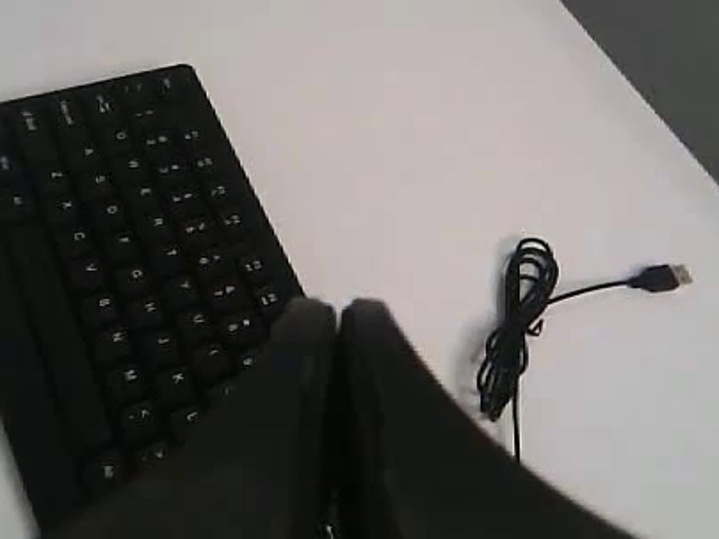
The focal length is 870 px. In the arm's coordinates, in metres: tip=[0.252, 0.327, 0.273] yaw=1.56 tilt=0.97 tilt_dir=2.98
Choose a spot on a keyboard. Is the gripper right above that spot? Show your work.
Keyboard: at (127, 278)
Going straight down, the gripper lands: below the picture
Offset right in the picture ≈ -0.032 m
Offset up in the picture ≈ 0.150 m
Picture right, in the arm's axes = (cos(yaw), sin(yaw)) = (cos(1.56), sin(1.56)) = (0.011, 1.000)
Picture up, in the arm's axes = (-sin(yaw), cos(yaw)) = (-1.000, 0.011)
Move = offset right × picture right + offset up × picture up = -0.032 × (0.011, 1.000) + 0.150 × (-1.000, 0.011) = (-0.150, -0.030) m
New position = tip + move = (0.252, 0.327) + (-0.150, -0.030) = (0.102, 0.297) m
Distance to move = √((-0.150)² + (-0.030)²) = 0.153 m
Lined up (within 0.02 m)? 0.153 ≥ 0.02, so no
